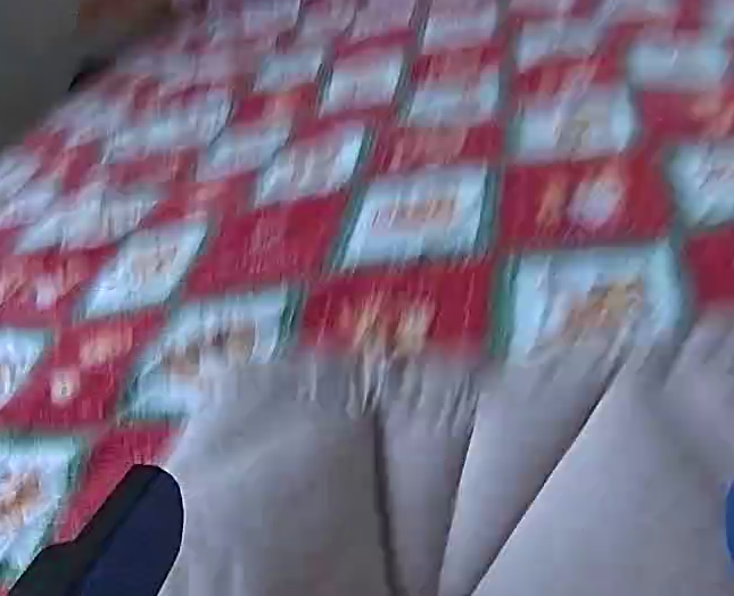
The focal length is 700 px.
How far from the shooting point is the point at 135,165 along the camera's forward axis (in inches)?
24.92

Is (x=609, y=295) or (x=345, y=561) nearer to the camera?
(x=345, y=561)

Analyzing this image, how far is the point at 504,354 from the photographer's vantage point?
0.292m

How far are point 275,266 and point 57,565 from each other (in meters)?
0.321

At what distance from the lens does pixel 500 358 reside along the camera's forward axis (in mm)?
290

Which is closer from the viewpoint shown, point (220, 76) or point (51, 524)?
point (51, 524)

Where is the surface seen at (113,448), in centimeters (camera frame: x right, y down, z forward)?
(-12.3, 7.2, 31.6)

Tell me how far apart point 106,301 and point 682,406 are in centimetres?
35.0

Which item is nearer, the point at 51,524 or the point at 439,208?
the point at 51,524

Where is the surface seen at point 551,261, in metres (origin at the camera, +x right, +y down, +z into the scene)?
(0.090, -0.018, 0.333)

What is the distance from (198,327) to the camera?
374 mm

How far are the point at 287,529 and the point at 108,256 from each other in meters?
0.320

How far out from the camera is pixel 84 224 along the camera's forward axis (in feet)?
1.811

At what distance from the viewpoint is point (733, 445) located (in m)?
0.203

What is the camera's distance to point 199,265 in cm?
43.0

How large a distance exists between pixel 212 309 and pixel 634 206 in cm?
23.6

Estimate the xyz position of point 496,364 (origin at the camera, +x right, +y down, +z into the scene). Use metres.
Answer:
(0.053, 0.028, 0.285)

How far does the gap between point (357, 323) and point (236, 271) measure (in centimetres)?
10.7

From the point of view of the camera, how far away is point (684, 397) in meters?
0.227

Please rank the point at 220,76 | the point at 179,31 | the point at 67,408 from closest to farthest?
the point at 67,408 → the point at 220,76 → the point at 179,31

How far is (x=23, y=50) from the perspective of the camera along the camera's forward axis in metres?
1.713

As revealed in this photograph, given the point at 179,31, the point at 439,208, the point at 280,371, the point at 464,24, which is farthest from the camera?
the point at 179,31

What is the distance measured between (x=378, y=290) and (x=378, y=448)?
109mm
